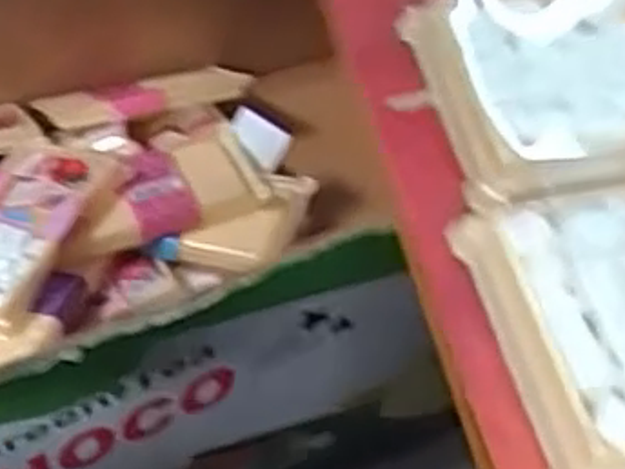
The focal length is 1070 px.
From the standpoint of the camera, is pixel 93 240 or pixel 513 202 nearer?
pixel 513 202

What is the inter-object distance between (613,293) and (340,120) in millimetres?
566

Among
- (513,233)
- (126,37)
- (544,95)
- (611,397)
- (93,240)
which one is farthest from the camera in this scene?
(126,37)

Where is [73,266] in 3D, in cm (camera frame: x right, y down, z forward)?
(-13.7, 1.8, 61.4)

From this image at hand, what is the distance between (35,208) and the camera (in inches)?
24.30

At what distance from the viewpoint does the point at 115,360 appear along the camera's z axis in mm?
425

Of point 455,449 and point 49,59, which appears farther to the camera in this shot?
point 49,59

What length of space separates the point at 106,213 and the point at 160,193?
35mm

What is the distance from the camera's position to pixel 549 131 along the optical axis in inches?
10.89

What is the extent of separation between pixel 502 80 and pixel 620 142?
0.119 ft

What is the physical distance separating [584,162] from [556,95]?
0.078ft

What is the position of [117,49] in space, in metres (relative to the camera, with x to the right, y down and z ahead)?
(-0.148, -0.139, 0.801)

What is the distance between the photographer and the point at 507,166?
0.27 meters

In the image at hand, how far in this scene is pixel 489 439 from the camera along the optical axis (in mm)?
235

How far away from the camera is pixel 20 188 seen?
0.63 meters

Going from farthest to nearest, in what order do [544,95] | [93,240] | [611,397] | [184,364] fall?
1. [93,240]
2. [184,364]
3. [544,95]
4. [611,397]

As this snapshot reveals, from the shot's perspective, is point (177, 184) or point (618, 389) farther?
point (177, 184)

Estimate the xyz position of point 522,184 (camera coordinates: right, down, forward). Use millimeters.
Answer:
(52, -12, 266)

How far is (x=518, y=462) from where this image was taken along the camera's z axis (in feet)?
0.75

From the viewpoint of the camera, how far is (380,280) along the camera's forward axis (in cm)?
47.1

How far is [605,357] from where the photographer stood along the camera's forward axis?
0.23m

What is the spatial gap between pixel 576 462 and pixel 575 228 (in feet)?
0.20

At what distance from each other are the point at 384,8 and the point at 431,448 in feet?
1.08
